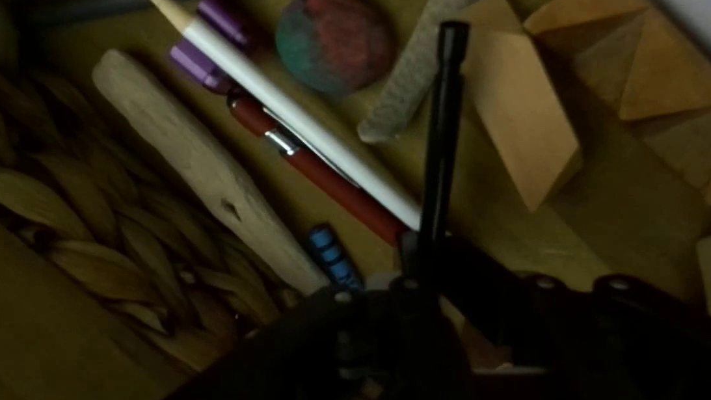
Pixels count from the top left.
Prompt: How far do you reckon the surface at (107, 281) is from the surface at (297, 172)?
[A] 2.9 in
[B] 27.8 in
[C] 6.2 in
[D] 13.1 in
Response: [A] 2.9 in

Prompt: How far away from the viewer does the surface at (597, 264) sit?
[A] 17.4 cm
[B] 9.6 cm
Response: [A] 17.4 cm

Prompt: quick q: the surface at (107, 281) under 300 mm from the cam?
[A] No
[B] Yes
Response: [B] Yes

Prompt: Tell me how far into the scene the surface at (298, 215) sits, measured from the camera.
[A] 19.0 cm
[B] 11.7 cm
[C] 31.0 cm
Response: [A] 19.0 cm

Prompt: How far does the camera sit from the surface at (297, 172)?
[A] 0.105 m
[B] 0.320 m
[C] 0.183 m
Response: [C] 0.183 m

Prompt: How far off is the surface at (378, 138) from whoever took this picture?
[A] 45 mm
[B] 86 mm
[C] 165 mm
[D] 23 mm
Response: [C] 165 mm

